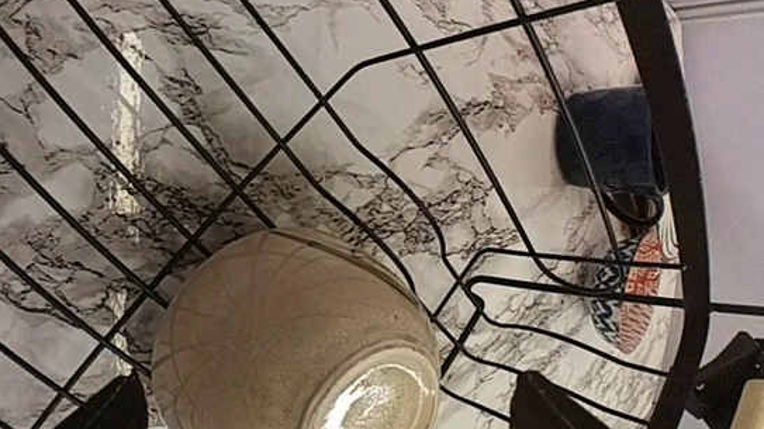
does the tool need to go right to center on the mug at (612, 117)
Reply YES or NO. YES
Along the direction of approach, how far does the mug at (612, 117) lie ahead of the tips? 234 mm
